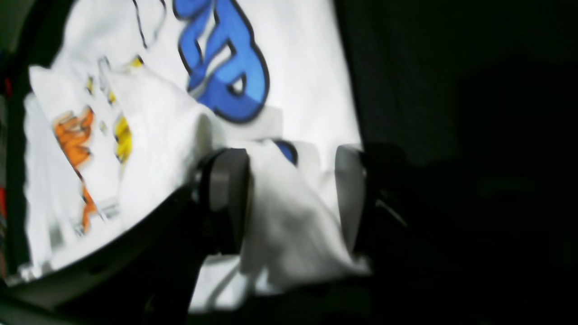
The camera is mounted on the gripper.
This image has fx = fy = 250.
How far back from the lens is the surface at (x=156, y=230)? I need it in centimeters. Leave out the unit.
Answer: 6.4
